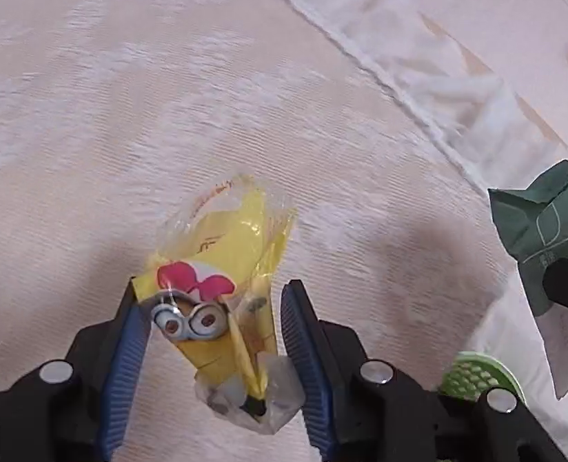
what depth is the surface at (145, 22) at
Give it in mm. 263 mm
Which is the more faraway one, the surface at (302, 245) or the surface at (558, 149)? the surface at (558, 149)
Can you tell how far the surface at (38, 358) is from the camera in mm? 166 mm
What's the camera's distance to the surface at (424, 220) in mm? 243 mm
